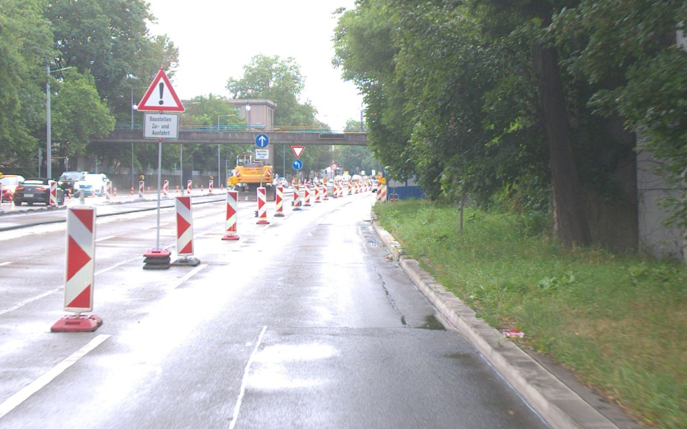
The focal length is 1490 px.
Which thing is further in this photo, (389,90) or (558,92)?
(389,90)

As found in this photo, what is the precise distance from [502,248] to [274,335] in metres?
11.0

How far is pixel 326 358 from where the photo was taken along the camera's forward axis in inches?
507

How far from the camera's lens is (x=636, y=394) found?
915 cm

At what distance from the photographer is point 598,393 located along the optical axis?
394 inches

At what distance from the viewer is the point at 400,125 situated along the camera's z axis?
60.2 m

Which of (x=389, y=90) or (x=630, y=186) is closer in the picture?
(x=630, y=186)

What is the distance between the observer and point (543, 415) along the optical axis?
9.84 meters

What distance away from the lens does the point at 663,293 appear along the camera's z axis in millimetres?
14924

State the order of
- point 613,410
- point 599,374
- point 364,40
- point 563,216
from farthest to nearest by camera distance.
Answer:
point 364,40, point 563,216, point 599,374, point 613,410

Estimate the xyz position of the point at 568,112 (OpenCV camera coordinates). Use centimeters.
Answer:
(362, -164, 2397)

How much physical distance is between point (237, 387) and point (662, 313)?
4.77 meters

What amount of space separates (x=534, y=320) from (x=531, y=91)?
10.0 metres

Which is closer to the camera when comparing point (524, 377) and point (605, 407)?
point (605, 407)

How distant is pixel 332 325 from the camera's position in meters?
15.9

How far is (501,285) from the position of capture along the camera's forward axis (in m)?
17.0

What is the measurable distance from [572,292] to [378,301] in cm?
319

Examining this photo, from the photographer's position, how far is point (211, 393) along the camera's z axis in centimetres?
1093

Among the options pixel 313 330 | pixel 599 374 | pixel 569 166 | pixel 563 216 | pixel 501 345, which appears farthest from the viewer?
pixel 563 216

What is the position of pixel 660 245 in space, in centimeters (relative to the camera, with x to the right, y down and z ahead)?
(519, 50, 2442)

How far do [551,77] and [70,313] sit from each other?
9.61 meters

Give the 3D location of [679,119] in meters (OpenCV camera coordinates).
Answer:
(2.77, -0.78, 12.31)

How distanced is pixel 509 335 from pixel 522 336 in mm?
282
